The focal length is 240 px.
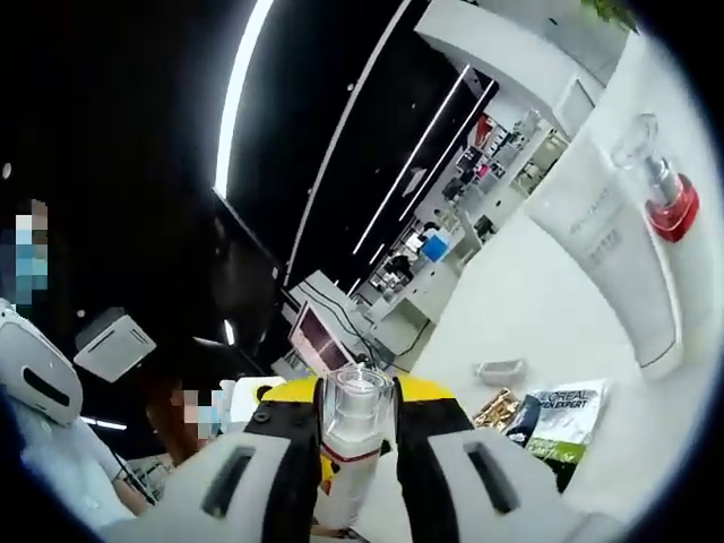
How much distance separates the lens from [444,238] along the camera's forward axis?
3.085m

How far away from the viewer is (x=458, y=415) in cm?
6.7

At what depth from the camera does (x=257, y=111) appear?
1648 millimetres

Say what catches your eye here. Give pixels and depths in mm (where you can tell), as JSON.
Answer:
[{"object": "red-collared pump bottle", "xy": [668, 195]}, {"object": "tall white tube", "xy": [602, 263]}, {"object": "clear cap", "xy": [355, 410]}, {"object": "green sachet", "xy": [560, 413]}, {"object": "white table", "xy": [515, 312], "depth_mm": 377}]

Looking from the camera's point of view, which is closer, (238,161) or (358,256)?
(238,161)

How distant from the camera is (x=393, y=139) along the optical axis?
360.5 centimetres

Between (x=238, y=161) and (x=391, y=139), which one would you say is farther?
(x=391, y=139)

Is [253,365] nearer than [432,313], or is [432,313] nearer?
[253,365]

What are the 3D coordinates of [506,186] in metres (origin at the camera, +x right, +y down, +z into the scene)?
(1.439, -0.836, 1.907)

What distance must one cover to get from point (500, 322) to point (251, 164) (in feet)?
8.194

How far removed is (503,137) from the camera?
3.825 meters

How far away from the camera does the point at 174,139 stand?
1.159 meters

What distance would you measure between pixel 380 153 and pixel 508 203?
8.227 ft

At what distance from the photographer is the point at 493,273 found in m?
0.656

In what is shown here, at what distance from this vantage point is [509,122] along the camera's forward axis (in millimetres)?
3585

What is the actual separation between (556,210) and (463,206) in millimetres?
4060

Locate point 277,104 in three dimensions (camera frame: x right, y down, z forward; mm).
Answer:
(-761, -1563, 1741)

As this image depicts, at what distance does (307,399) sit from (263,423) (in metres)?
0.022
